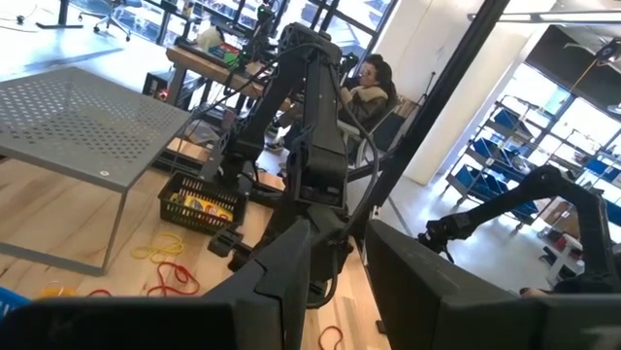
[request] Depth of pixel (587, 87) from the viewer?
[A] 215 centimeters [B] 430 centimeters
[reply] B
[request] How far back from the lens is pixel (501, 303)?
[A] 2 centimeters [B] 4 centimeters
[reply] B
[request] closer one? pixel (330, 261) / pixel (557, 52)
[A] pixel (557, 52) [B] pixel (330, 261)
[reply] B
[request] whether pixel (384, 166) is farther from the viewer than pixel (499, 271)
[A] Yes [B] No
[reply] B
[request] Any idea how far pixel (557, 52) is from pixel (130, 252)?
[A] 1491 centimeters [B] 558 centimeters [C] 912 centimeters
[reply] B
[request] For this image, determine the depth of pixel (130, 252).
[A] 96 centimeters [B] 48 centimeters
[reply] B
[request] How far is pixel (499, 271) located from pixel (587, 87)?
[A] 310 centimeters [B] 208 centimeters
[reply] A
